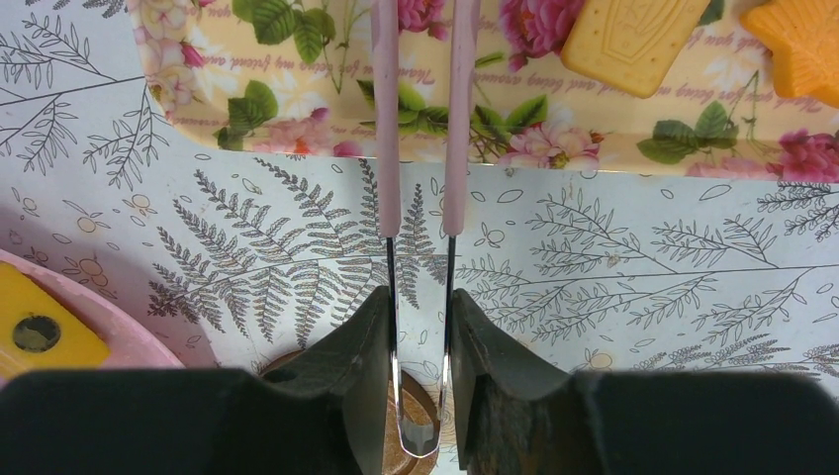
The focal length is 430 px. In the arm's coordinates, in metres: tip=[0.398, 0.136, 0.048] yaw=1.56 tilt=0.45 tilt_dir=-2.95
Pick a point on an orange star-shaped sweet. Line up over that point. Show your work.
Orange star-shaped sweet: pixel (793, 25)
Spot straight below the gripper: (431, 243)
Gap right in the picture ≈ 0.110 m
Gap up in the picture ≈ 0.084 m
Picture right, in the arm's axes = (cos(yaw), sin(yaw)) = (cos(1.56), sin(1.56)) = (0.011, 1.000)
Picture up, in the arm's axes = (-sin(yaw), cos(yaw)) = (-1.000, 0.011)
Move = gap right × picture right + gap up × picture up = 0.110 × (0.011, 1.000) + 0.084 × (-1.000, 0.011) = (-0.083, 0.111) m
New position = tip + move = (0.398, 0.136) + (-0.083, 0.111) = (0.315, 0.247) m
Distance to move = √((-0.083)² + 0.111²) = 0.139 m
Lined up before the move (within 0.02 m)? 0.139 ≥ 0.02, so no
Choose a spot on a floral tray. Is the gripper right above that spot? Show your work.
Floral tray: pixel (257, 66)
Spot straight below the gripper: (431, 243)
Gap right in the picture ≈ -0.064 m
Gap up in the picture ≈ 0.072 m
Picture right, in the arm's axes = (cos(yaw), sin(yaw)) = (cos(1.56), sin(1.56)) = (0.011, 1.000)
Picture up, in the arm's axes = (-sin(yaw), cos(yaw)) = (-1.000, 0.011)
Move = gap right × picture right + gap up × picture up = -0.064 × (0.011, 1.000) + 0.072 × (-1.000, 0.011) = (-0.073, -0.063) m
New position = tip + move = (0.398, 0.136) + (-0.073, -0.063) = (0.325, 0.073) m
Distance to move = √((-0.073)² + (-0.063)²) = 0.096 m
Lined up (within 0.02 m)? 0.096 ≥ 0.02, so no
